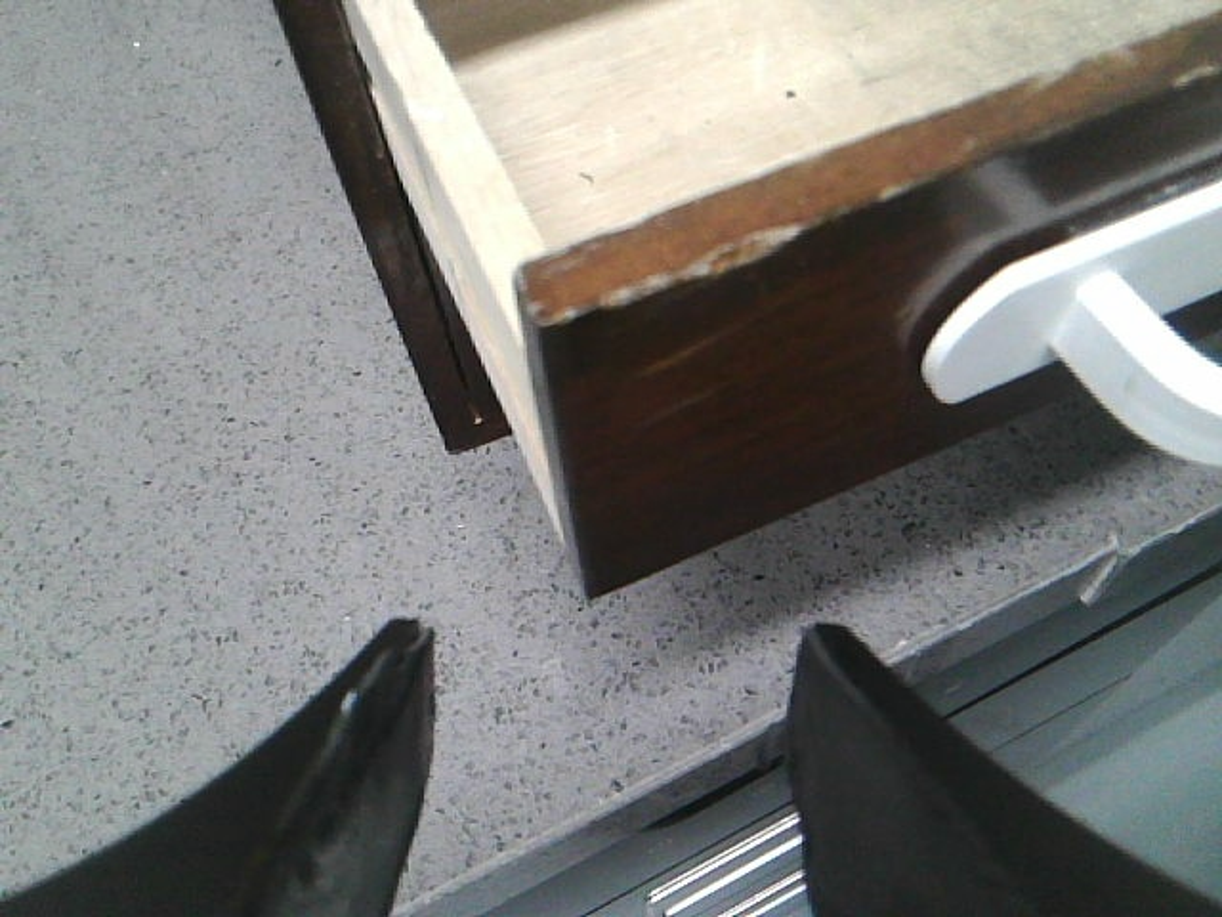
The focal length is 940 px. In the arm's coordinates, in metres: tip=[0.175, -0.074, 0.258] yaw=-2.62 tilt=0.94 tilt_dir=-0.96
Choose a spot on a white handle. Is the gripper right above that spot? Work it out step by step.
White handle: at (1091, 327)
Where the gripper would land: (655, 871)
Error right in the picture ≈ 0.068 m
Error up in the picture ≈ 0.050 m
Picture right, in the arm's axes = (cos(yaw), sin(yaw)) = (cos(-2.62), sin(-2.62)) = (-0.867, -0.498)
Picture up, in the arm's axes = (-sin(yaw), cos(yaw)) = (0.498, -0.867)
Move = error right × picture right + error up × picture up = 0.068 × (-0.867, -0.498) + 0.050 × (0.498, -0.867) = (-0.034, -0.077) m
Target = tip + move = (0.175, -0.074) + (-0.034, -0.077) = (0.141, -0.151) m
Length of the move = √((-0.034)² + (-0.077)²) = 0.084 m
Lined up (within 0.02 m)? 0.084 ≥ 0.02, so no
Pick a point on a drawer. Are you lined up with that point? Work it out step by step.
Drawer: at (745, 365)
Where the gripper would land: (655, 871)
Error right in the picture ≈ 0.018 m
Error up in the picture ≈ 0.035 m
Picture right, in the arm's axes = (cos(yaw), sin(yaw)) = (cos(-2.62), sin(-2.62)) = (-0.867, -0.498)
Picture up, in the arm's axes = (-sin(yaw), cos(yaw)) = (0.498, -0.867)
Move = error right × picture right + error up × picture up = 0.018 × (-0.867, -0.498) + 0.035 × (0.498, -0.867) = (0.002, -0.039) m
Target = tip + move = (0.175, -0.074) + (0.002, -0.039) = (0.177, -0.113) m
Length of the move = √(0.002² + (-0.039)²) = 0.039 m
Lined up (within 0.02 m)? 0.039 ≥ 0.02, so no
